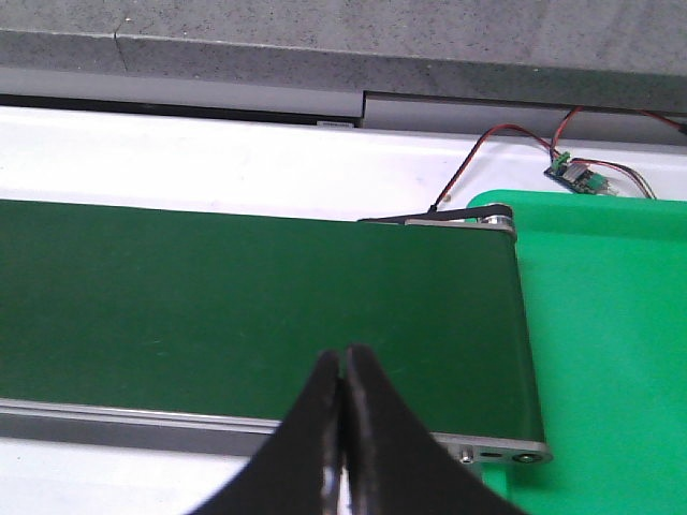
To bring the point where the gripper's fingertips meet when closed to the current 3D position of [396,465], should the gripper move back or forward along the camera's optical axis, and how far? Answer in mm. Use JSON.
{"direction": "back", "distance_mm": 47}

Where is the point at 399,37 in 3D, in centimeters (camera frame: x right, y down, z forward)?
(5.4, -18.9, 48.2)

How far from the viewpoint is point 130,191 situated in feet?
1.583

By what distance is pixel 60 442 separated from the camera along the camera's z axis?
34.6 centimetres

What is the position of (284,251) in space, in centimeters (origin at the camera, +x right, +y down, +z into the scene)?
(-3.8, 0.5, 36.3)

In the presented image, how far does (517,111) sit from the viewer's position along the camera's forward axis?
0.517m

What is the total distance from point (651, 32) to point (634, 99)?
0.074 meters

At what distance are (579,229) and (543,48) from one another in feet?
0.535

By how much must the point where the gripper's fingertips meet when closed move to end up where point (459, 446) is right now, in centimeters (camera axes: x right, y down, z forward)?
(6.1, 7.7, 16.9)

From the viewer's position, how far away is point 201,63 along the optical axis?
488 millimetres

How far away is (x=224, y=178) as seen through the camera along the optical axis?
0.496m

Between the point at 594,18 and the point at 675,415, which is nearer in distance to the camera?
the point at 675,415

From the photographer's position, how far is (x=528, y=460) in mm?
292

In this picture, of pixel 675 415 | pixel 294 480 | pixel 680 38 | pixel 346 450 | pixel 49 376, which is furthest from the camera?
pixel 680 38

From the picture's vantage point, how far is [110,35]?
1.557ft

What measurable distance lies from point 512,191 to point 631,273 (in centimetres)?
11.4

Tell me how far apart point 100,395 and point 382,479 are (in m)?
0.278

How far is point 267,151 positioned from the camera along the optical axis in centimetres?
52.0

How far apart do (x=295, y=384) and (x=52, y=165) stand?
1.146 ft

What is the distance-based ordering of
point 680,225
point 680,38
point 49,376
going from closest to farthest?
point 49,376 → point 680,225 → point 680,38

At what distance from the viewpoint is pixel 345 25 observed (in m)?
0.493

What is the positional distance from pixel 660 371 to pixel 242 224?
0.315 meters

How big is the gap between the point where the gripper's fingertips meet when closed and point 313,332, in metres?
0.211

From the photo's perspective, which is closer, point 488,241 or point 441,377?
point 441,377

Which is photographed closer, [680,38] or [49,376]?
[49,376]

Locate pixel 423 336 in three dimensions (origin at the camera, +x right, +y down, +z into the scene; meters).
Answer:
(0.051, 0.056, 0.325)

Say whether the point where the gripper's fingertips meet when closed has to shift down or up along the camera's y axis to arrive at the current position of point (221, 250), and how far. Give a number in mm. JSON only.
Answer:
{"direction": "up", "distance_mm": 28}
